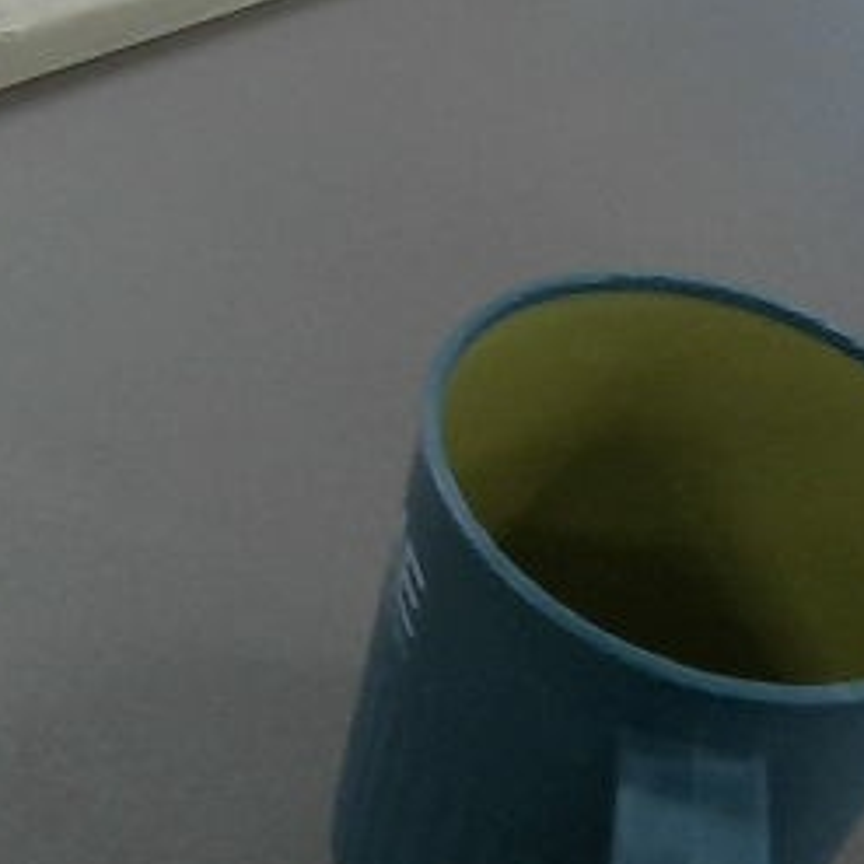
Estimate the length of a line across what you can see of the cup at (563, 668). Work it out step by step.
Physical size ~ 6.9 cm
Edge pixels: (392, 557), (838, 846)
Size in pixels = sqrt((838 - 392)**2 + (846 - 557)**2) = 531 px
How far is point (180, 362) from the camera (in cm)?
36.4
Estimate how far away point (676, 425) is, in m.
0.26
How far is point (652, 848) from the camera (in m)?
0.18
